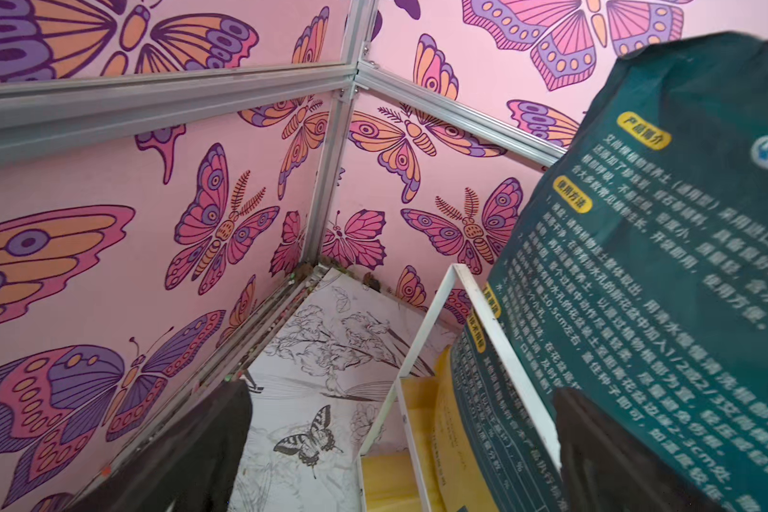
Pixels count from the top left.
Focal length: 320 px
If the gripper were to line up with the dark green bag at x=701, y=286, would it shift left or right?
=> right
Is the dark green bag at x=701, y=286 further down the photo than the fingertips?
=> no
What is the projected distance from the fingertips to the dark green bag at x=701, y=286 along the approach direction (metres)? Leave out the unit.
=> 0.042
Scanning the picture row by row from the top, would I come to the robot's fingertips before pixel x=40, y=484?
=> yes
